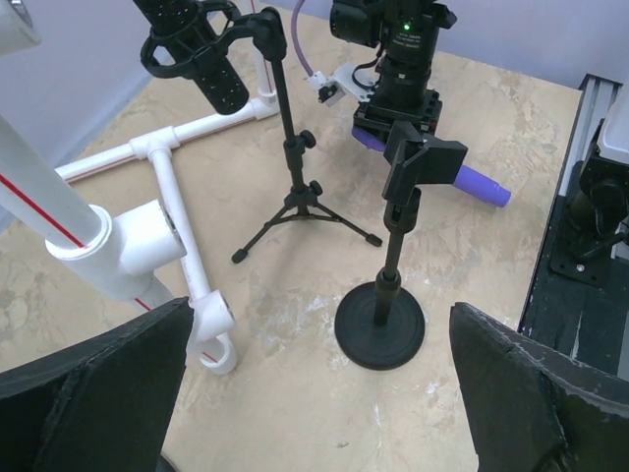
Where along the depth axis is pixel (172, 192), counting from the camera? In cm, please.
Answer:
Roughly 61.3 centimetres.
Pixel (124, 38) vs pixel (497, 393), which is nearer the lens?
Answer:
Pixel (497, 393), by the look of it.
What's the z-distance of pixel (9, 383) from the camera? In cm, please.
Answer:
Somewhere near 7.9 centimetres.
